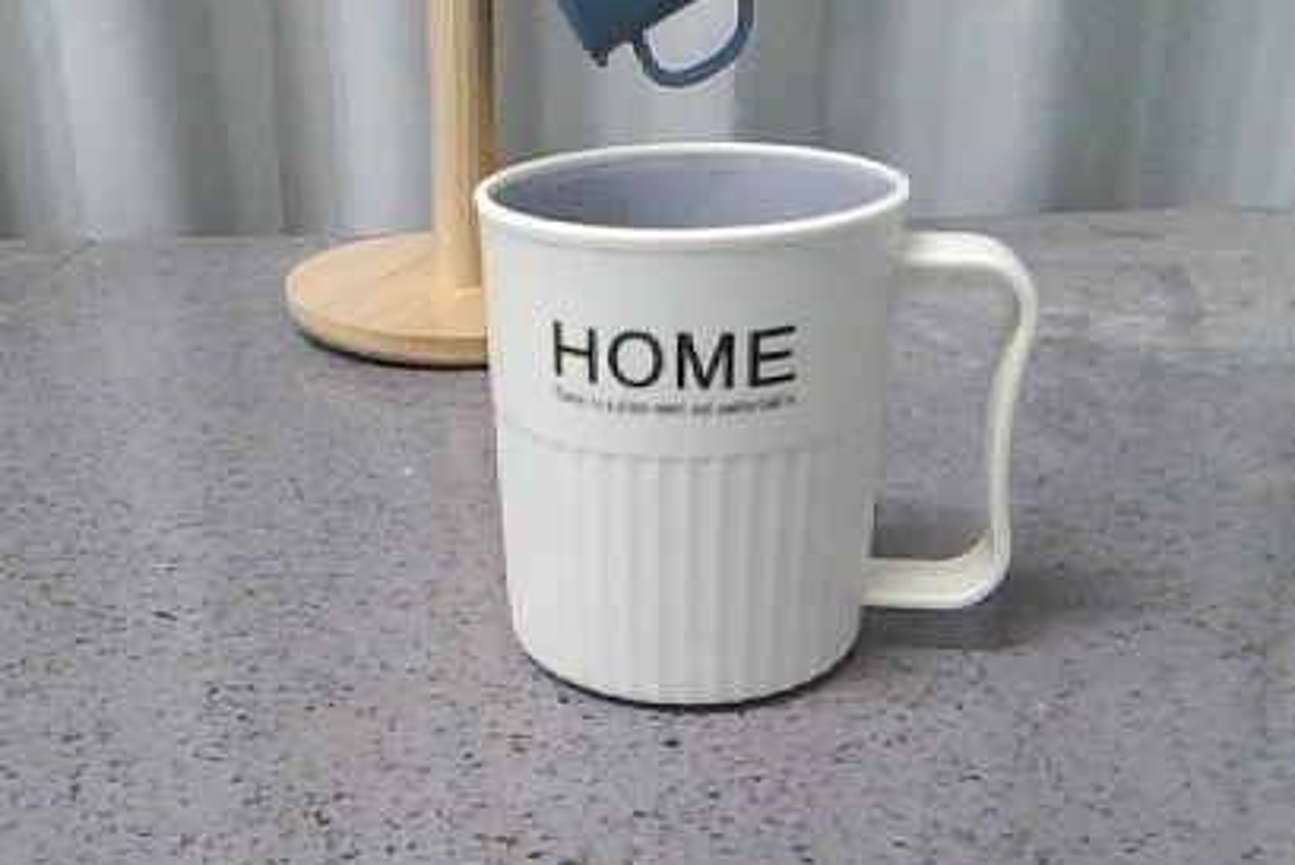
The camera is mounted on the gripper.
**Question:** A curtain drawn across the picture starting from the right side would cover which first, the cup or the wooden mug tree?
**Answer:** the cup

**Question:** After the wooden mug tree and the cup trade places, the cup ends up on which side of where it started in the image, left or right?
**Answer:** left

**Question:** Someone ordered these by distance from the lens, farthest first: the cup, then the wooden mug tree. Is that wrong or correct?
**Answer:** wrong

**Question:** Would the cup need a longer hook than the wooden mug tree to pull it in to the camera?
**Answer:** no

